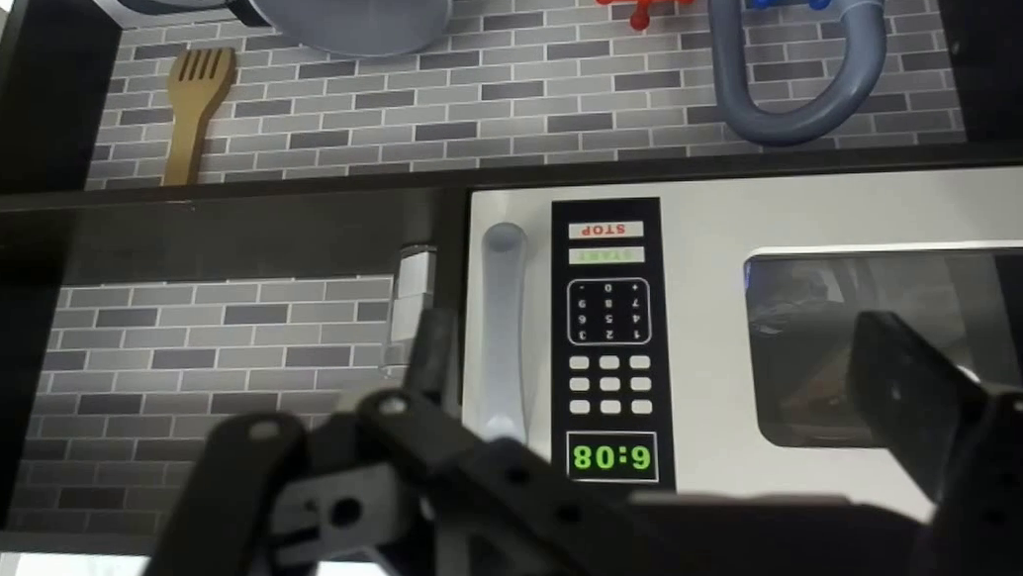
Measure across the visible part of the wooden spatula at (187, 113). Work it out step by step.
Actual span ≈ 10.1 cm
Opposite edges: (164, 175), (212, 48)
Span in the image = √((212 - 164)² + (175 - 48)²) = 136 px
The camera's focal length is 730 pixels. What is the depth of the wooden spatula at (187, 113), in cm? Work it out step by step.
Distance from the camera = focal length · actual span / span in the image = 730 · 10.1 / 136 = 54.2 cm
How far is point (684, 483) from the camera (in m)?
0.277
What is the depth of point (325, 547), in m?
0.115
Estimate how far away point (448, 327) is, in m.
0.145
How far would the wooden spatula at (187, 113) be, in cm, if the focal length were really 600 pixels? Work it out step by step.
Distance from the camera = focal length · actual span / span in the image = 600 · 10.1 / 136 = 44.6 cm
